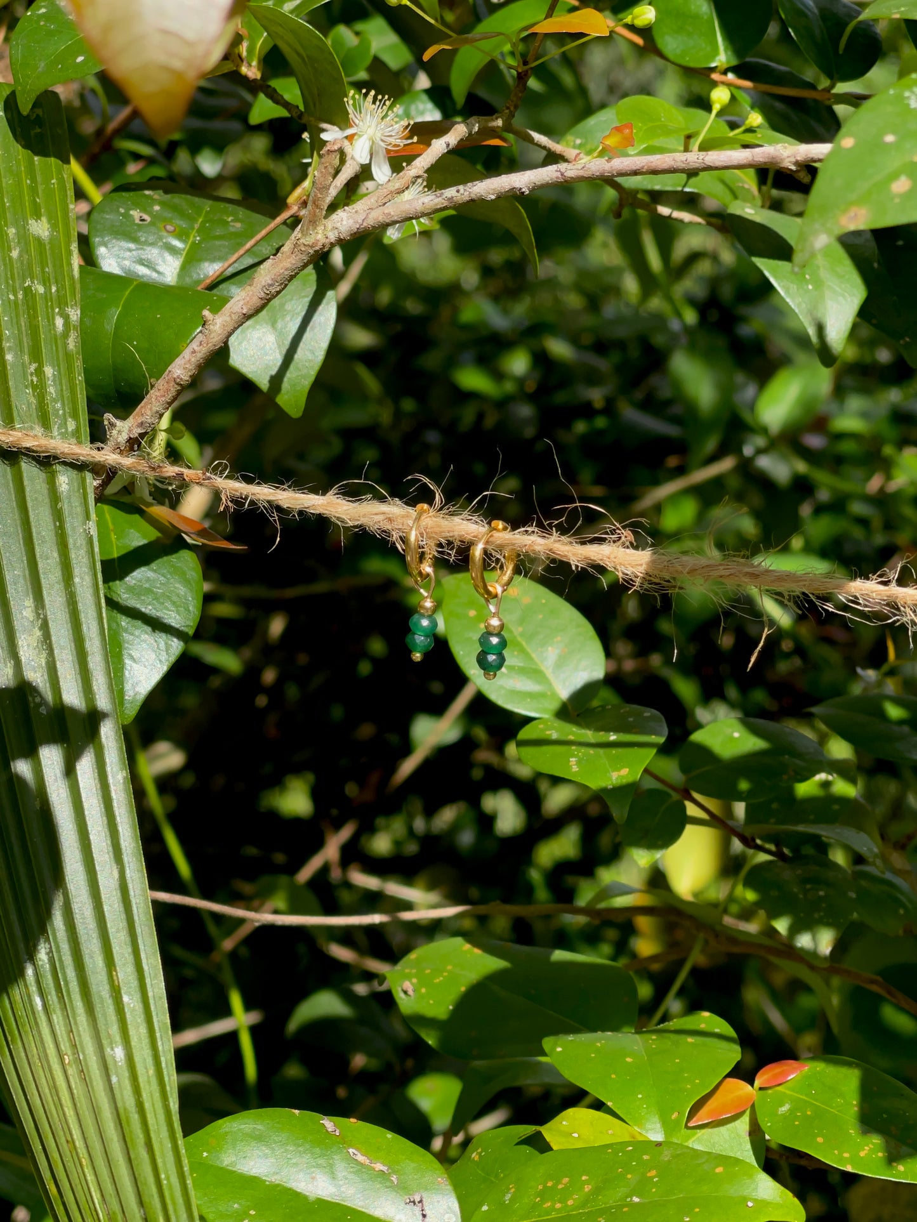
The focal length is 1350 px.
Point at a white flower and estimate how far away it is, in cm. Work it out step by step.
Pixel: (372, 131)
Edge pixels: (360, 93), (388, 180)
Apparent span = √((388 - 360)² + (180 - 93)²) = 91 px
Real span ≈ 1.5 cm
Depth = focal length · real span / apparent span = 1350 · 1.5 / 91 = 22.3 cm
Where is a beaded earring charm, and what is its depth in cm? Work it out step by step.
Pixel: (492, 601)
Edge pixels: (492, 522), (492, 678)
Apparent span = 678 - 522 = 156 px
Real span ≈ 2.6 cm
Depth = focal length · real span / apparent span = 1350 · 2.6 / 156 = 22.5 cm
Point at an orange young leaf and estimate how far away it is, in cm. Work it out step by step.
Pixel: (191, 527)
Edge pixels: (143, 506), (246, 550)
Apparent span = √((246 - 143)² + (550 - 506)²) = 112 px
Real span ≈ 1.9 cm
Depth = focal length · real span / apparent span = 1350 · 1.9 / 112 = 22.9 cm
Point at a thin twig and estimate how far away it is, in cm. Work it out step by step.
Pixel: (407, 212)
Edge pixels: (109, 441), (828, 148)
Apparent span = √((828 - 109)² + (441 - 148)²) = 776 px
Real span ≈ 11.8 cm
Depth = focal length · real span / apparent span = 1350 · 11.8 / 776 = 20.5 cm
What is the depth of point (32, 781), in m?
0.208
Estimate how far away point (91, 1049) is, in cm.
20.6
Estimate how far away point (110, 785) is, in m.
0.210
